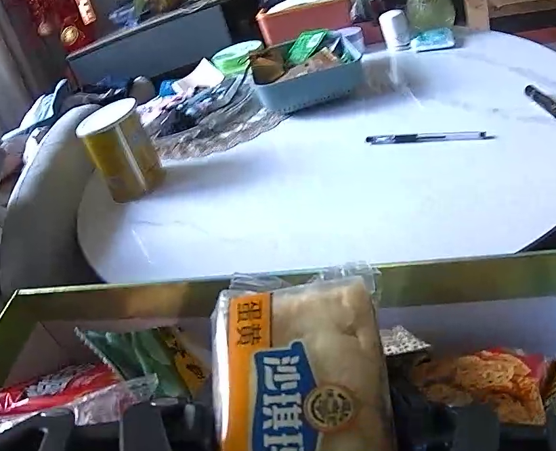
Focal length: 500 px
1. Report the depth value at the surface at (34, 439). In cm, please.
7 centimeters
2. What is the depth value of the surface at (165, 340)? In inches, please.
7 inches
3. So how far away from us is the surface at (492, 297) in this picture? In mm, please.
169 millimeters
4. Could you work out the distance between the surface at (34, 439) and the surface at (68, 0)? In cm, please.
200 centimeters
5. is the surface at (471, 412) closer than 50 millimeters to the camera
No
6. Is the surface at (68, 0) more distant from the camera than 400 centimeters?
No
